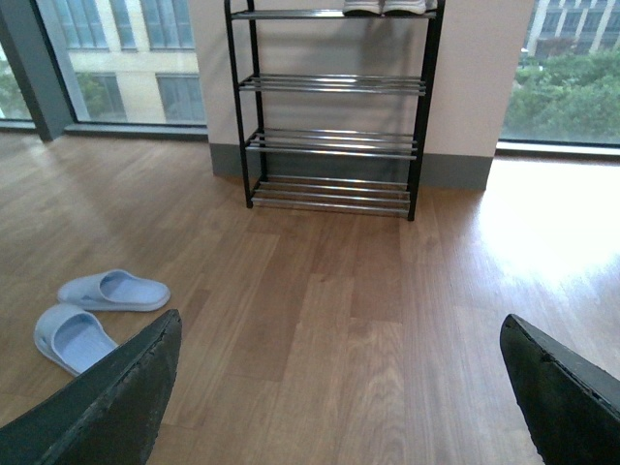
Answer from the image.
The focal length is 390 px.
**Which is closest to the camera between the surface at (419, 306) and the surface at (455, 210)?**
surface at (419, 306)

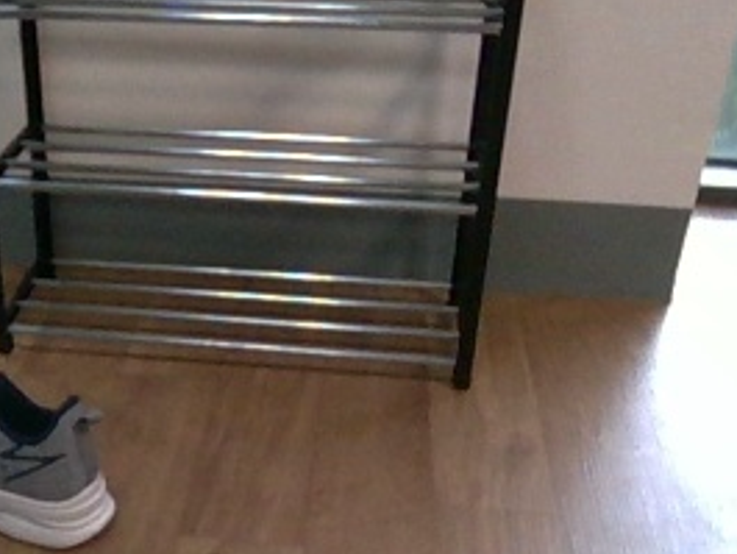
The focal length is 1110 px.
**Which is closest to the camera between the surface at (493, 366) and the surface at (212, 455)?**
surface at (212, 455)

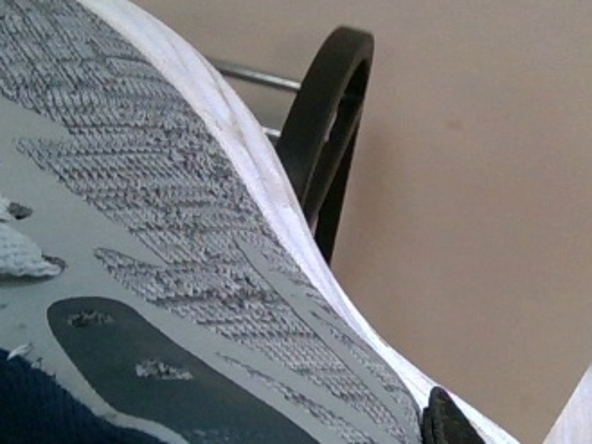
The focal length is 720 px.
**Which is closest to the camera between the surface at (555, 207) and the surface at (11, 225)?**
surface at (11, 225)

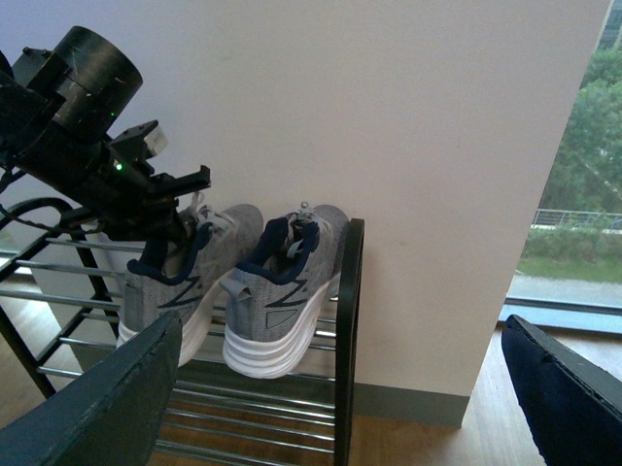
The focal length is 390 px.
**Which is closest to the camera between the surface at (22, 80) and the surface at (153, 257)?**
surface at (22, 80)

